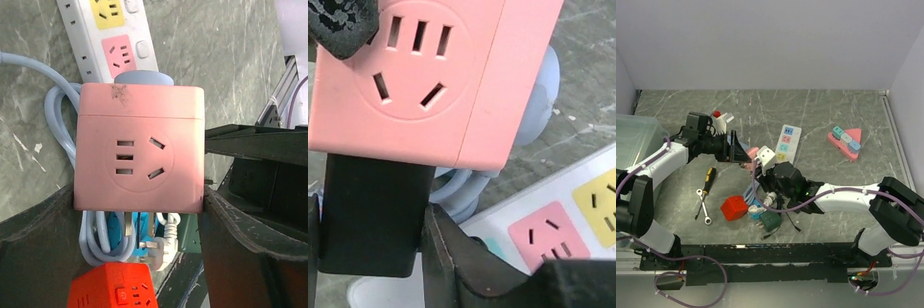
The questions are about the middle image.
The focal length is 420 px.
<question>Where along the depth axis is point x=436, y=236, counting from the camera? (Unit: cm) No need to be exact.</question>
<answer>11 cm</answer>
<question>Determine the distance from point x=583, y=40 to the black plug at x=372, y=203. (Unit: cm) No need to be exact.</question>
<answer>23 cm</answer>
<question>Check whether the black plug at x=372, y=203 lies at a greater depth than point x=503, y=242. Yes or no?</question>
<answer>No</answer>
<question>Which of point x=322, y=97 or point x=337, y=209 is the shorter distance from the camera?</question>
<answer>Point x=322, y=97</answer>
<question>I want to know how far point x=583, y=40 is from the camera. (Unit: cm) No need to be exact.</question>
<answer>31 cm</answer>
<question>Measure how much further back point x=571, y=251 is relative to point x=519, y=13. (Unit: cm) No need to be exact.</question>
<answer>12 cm</answer>
